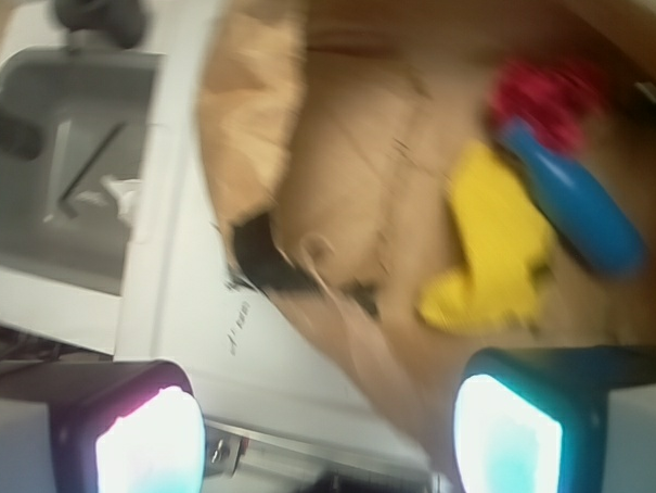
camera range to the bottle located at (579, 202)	8.0in
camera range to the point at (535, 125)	8.5in
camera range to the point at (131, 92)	13.8in
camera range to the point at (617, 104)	9.1in
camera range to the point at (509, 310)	8.3in
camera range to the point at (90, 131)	13.9in
